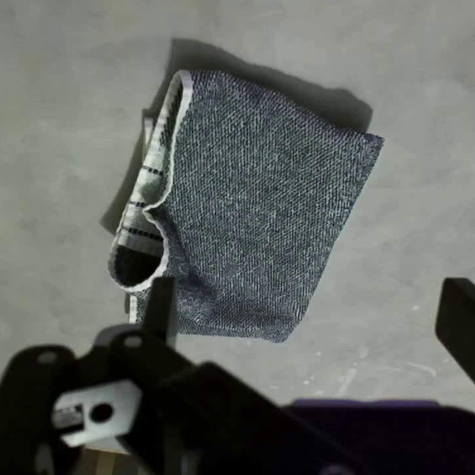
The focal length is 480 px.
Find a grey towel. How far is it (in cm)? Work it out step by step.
Location: (253, 175)
Opposite edges: (138, 177), (326, 260)
Apparent span = sqrt((326 - 138)**2 + (260 - 177)**2) = 206 px
Physical span ~ 20.2 cm
Distance from the camera = focal length * physical span / apparent span = 480 * 20.2 / 206 = 47.1 cm
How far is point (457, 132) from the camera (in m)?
0.465
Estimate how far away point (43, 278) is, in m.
0.523
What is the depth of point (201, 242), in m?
0.475
